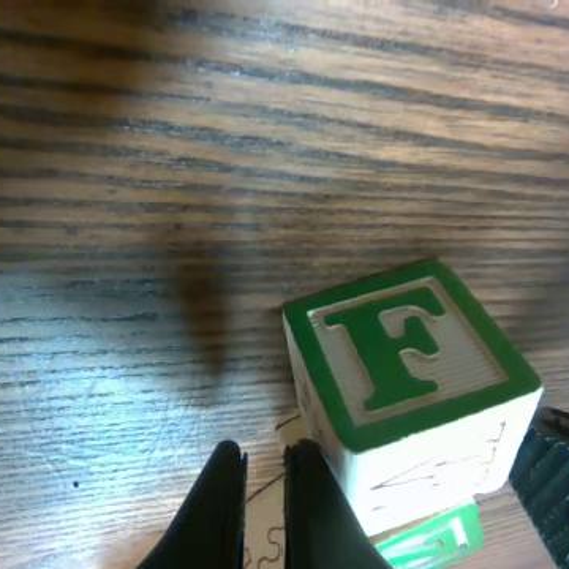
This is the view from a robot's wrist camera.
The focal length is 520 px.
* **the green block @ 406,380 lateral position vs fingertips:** right by 2 cm
